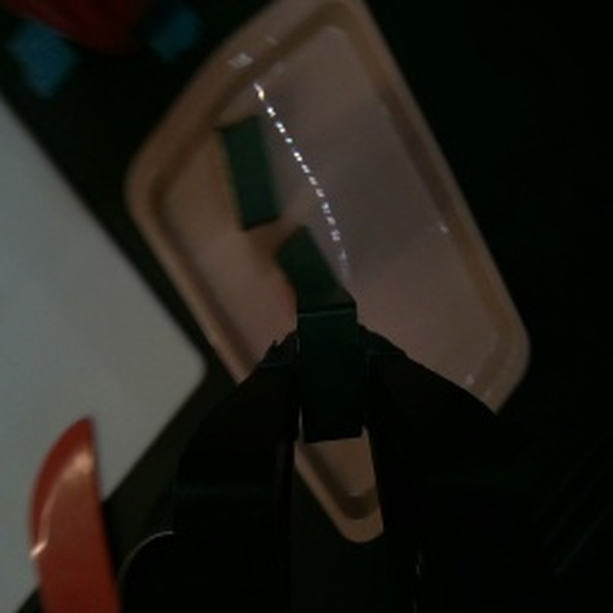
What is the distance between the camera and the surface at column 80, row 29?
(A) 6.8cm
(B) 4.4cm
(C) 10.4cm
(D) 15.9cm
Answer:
D
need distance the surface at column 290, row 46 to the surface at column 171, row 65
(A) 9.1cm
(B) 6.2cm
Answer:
B
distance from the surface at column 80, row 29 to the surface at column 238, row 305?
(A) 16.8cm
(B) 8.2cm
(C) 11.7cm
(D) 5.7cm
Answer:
C
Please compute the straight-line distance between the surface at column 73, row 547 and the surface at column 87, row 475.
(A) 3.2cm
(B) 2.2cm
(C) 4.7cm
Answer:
A
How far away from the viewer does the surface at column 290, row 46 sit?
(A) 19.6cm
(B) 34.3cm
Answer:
A
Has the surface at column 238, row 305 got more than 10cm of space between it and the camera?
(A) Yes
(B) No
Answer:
A
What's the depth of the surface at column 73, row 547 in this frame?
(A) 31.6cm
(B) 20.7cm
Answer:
B
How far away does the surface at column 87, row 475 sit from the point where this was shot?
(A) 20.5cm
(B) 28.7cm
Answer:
A
